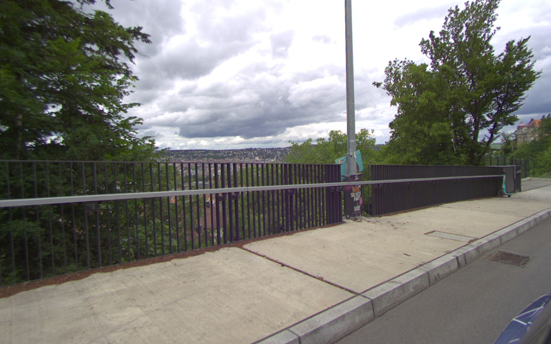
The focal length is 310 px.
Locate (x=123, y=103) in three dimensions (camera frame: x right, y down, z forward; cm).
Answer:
(-460, -200, 939)

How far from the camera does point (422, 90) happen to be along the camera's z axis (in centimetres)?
1470

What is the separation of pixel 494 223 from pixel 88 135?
953 cm

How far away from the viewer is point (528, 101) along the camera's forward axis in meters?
13.7

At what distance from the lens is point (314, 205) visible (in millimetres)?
6580

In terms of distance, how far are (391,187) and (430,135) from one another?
6.08 metres

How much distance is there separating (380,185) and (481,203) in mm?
5101

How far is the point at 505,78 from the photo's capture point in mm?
13390

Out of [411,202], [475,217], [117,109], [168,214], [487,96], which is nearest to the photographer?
[475,217]

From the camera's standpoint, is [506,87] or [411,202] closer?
[411,202]

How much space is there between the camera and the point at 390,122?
16.5m

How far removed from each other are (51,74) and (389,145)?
1585 centimetres

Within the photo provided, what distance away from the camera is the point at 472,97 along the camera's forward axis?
14.5m

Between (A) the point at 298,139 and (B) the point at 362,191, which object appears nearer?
(B) the point at 362,191

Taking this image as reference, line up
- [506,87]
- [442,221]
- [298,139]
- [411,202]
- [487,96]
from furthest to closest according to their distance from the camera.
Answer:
[298,139]
[487,96]
[506,87]
[411,202]
[442,221]

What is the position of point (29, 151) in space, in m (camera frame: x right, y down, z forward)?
(-5.15, -0.42, 6.48)

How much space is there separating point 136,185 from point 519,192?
18857 mm

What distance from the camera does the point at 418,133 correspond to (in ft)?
44.8

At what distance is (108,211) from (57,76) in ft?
11.9

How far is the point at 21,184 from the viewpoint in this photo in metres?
5.29

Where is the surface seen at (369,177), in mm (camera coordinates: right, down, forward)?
(2467, 140, 8257)

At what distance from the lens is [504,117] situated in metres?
14.0
